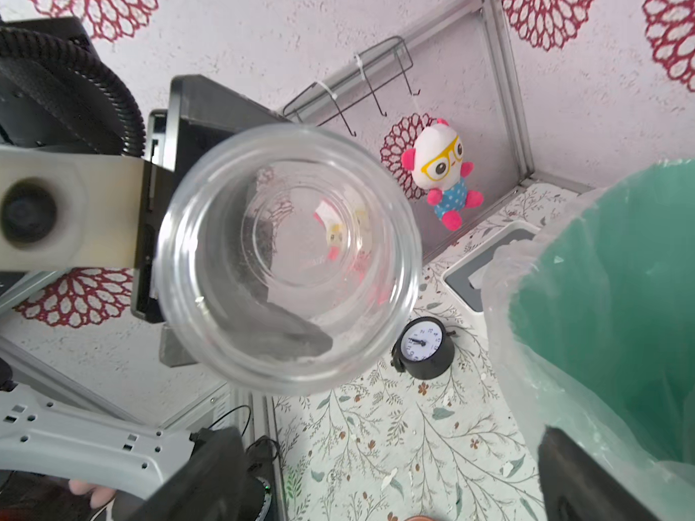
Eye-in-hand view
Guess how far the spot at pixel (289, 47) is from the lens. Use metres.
0.579 m

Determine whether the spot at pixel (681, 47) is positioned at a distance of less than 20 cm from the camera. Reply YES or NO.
NO

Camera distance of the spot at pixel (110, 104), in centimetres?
18.4 cm

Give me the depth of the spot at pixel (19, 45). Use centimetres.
14.5 cm

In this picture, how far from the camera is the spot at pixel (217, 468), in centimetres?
8.7 cm

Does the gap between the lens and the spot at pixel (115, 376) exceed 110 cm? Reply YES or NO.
NO

